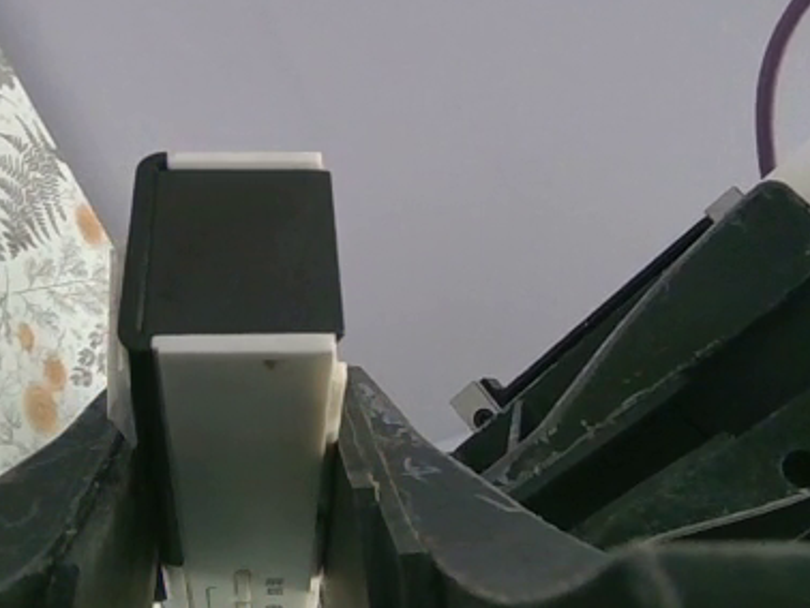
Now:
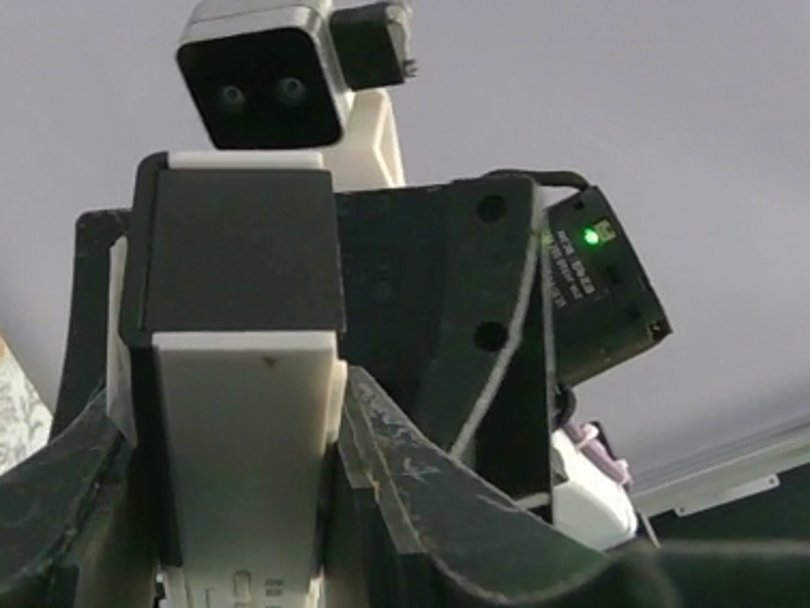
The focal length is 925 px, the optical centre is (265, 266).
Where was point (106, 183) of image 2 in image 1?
[216, 76]
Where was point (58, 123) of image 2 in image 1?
[163, 0]
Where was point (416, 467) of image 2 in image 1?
on the gripper
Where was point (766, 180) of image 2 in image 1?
out of view
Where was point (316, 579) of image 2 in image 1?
moved
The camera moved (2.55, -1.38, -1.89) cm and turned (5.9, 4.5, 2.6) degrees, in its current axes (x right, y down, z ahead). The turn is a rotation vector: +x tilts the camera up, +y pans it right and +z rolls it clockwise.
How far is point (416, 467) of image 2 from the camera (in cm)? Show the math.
Same point in image 1: it moves with the camera, so can't triangulate
Depth by eye ≈ 9.6 cm
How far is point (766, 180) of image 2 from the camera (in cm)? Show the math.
Same point in image 1: out of view, so can't triangulate
Depth by eye ≈ 79.8 cm
